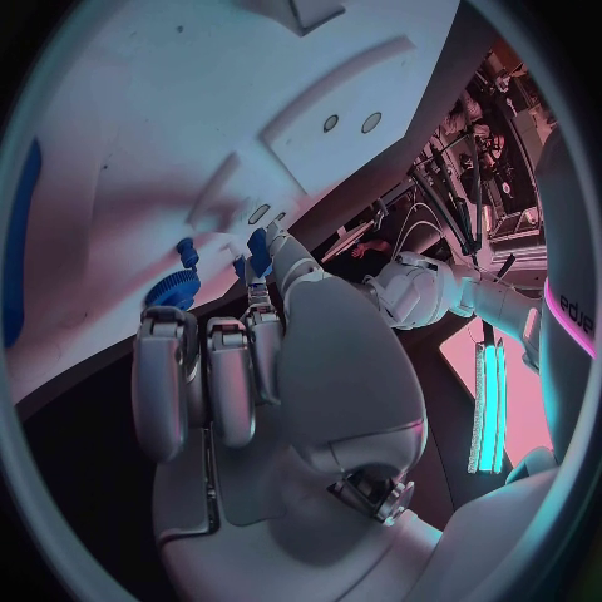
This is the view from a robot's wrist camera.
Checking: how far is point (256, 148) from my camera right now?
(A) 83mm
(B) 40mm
A
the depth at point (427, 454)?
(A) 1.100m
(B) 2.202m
A
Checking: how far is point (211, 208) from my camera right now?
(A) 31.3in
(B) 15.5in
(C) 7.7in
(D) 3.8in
D
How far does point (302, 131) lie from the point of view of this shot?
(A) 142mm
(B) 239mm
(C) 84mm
C
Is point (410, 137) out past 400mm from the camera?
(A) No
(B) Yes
A
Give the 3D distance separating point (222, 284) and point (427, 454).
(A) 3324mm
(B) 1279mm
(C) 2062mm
C
